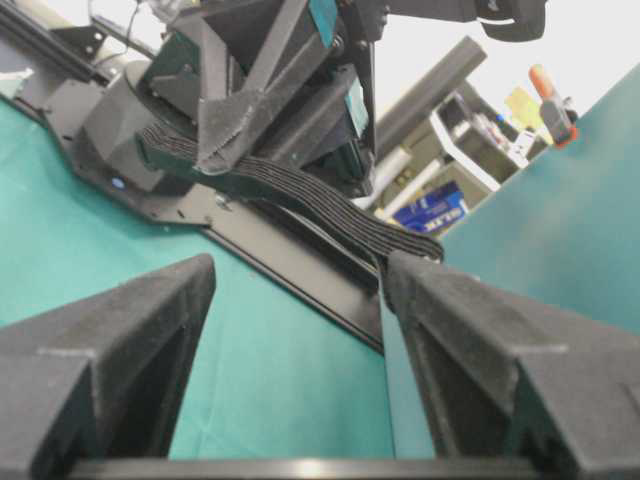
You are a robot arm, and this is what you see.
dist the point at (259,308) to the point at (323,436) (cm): 15
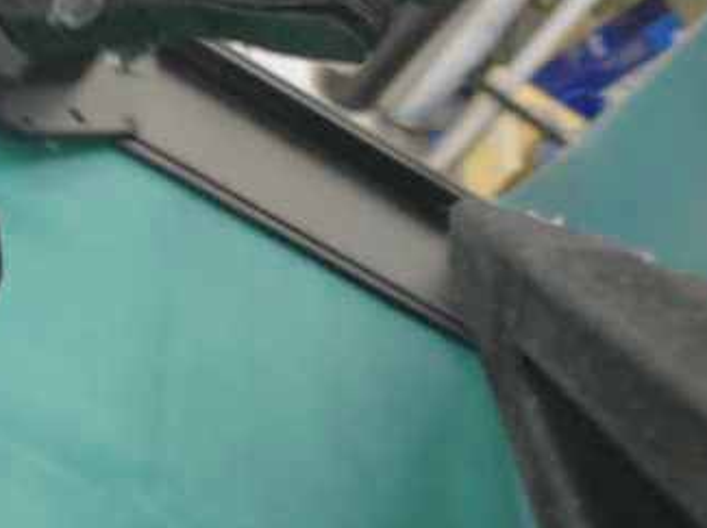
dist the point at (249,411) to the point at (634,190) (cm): 31
